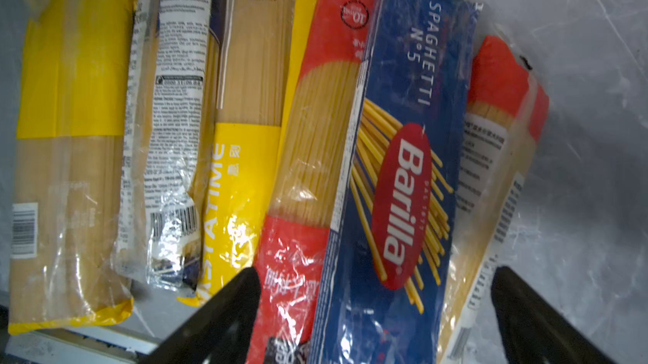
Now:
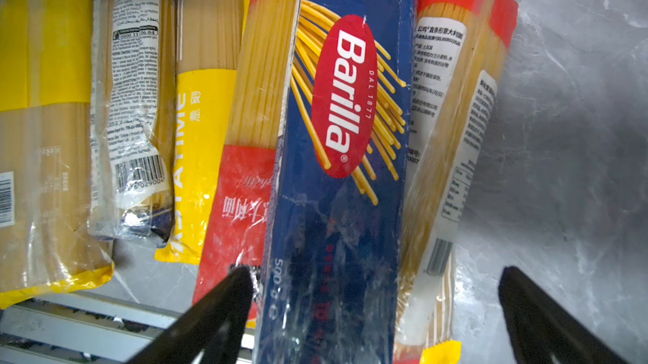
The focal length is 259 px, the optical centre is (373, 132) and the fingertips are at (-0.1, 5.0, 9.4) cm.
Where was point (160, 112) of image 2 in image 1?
[199, 164]
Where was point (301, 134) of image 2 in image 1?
[359, 240]
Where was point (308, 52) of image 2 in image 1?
[370, 158]
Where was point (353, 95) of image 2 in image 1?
[409, 207]
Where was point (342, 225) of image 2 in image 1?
[393, 334]
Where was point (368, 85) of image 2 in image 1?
[423, 196]
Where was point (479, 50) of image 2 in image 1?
[516, 154]
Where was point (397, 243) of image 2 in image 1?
[435, 347]
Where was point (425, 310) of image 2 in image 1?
out of view
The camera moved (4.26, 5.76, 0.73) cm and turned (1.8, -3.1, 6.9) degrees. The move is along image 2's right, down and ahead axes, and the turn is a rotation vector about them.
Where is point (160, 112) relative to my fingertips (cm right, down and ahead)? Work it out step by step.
Same point in image 1: (199, 164)
Lens distortion: small
Without the rotation = (199, 164) rotated by (-1.8, 3.1, -6.9) degrees = (223, 190)
Disparity in y = 190 - 112 = 78 px
Pixels from centre = 190 - 132 = 58 px
Depth = (focal length * move down - pixels from centre * move ahead) / disparity = (259 * 5.76 - 58 * 0.73) / 78 = (1491.84 - 42.34) / 78 = 1449.5 / 78 = 18.6 cm
Right of the camera = (x - centre x) * depth / focal length = (160 - 373) * 18.6 / 259 = -15.3 cm
Down from the camera = (y - centre y) * depth / focal length = (112 - 132) * 18.6 / 259 = -1.4 cm
From the fingertips = (right, down, depth) - fingertips = (-15.3, -1.4, 18.6) - (-0.1, 5.0, 9.4) = (-15.2, -6.4, 9.2) cm
Would the fingertips close on that exact spot? no
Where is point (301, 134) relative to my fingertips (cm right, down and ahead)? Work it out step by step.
Same point in image 1: (359, 240)
Lens distortion: small
Without the rotation = (359, 240) rotated by (-1.8, 3.1, -6.9) degrees = (387, 250)
Disparity in y = 250 - 134 = 116 px
Pixels from centre = 250 - 132 = 118 px
Depth = (focal length * move down - pixels from centre * move ahead) / disparity = (259 * 5.76 - 118 * 0.73) / 116 = (1491.84 - 86.14) / 116 = 1405.7 / 116 = 12.1 cm
Right of the camera = (x - centre x) * depth / focal length = (301 - 373) * 12.1 / 259 = -3.4 cm
Down from the camera = (y - centre y) * depth / focal length = (134 - 132) * 12.1 / 259 = 0.1 cm
From the fingertips = (right, down, depth) - fingertips = (-3.4, 0.1, 12.1) - (-0.1, 5.0, 9.4) = (-3.3, -4.9, 2.7) cm
Would the fingertips close on that exact spot? no
